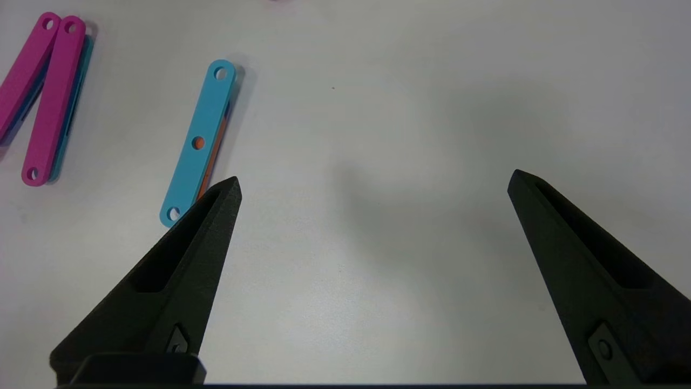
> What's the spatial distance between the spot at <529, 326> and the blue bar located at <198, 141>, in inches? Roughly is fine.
~9 inches.
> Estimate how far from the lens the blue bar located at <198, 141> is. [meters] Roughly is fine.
~0.24 meters.
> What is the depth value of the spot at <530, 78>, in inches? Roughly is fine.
~9 inches.
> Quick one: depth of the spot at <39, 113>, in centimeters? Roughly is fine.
~25 centimeters.
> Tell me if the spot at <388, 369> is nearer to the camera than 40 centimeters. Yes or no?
Yes.
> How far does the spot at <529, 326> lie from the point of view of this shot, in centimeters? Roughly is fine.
~21 centimeters.
